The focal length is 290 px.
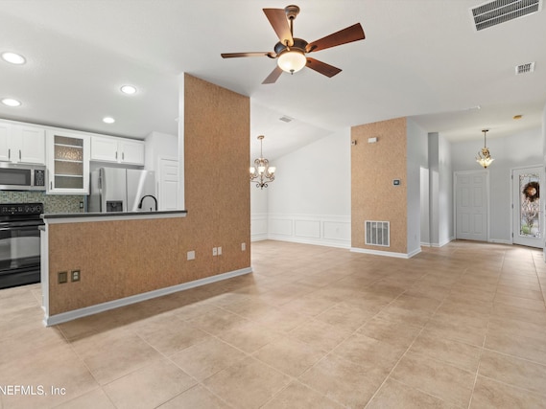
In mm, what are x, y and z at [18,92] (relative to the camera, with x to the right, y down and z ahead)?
(-3327, -1468, 3668)

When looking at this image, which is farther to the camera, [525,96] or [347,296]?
[525,96]

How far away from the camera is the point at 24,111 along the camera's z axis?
412 centimetres

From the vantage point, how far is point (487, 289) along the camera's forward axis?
12.7ft

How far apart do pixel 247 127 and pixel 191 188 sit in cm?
143

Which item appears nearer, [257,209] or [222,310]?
[222,310]

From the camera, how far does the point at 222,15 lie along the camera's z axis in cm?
264

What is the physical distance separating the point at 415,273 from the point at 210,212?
343 centimetres

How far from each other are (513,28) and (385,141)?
3.28m

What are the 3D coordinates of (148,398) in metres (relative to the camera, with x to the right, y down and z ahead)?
(-0.75, 1.16, 1.69)

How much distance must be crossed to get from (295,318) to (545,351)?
2.00 m

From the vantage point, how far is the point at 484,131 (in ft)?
23.7

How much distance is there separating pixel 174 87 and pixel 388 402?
428cm

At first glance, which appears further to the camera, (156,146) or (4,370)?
(156,146)

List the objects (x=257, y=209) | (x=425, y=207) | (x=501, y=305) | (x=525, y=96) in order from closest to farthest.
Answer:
(x=501, y=305)
(x=525, y=96)
(x=425, y=207)
(x=257, y=209)

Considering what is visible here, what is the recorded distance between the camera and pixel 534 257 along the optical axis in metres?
6.11

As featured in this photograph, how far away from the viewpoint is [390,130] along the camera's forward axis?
6076mm

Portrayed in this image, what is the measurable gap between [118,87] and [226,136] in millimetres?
1601

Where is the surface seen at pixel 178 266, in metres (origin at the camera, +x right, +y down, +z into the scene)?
(-1.25, 0.82, 3.76)

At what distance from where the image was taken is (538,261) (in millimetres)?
5620

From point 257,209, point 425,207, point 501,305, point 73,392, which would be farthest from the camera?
point 257,209

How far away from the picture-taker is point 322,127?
22.3 ft

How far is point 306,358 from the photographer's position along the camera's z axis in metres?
2.14
